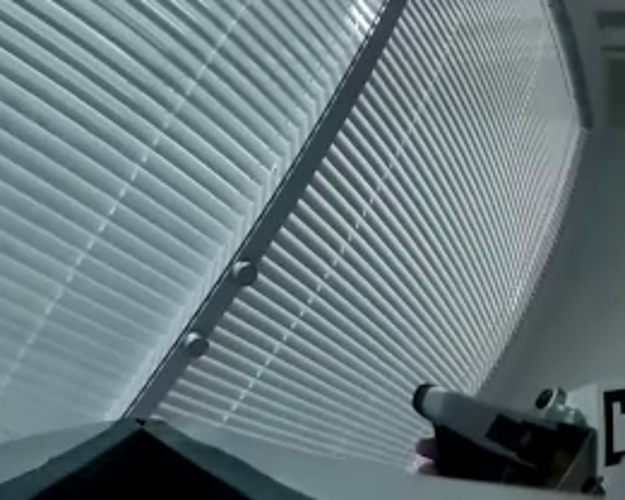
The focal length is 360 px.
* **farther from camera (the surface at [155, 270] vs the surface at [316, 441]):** surface at [316, 441]
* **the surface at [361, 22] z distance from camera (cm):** 52.3
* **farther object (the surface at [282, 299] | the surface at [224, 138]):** surface at [282, 299]
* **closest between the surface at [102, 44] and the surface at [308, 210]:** surface at [102, 44]
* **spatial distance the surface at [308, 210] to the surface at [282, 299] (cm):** 13.5
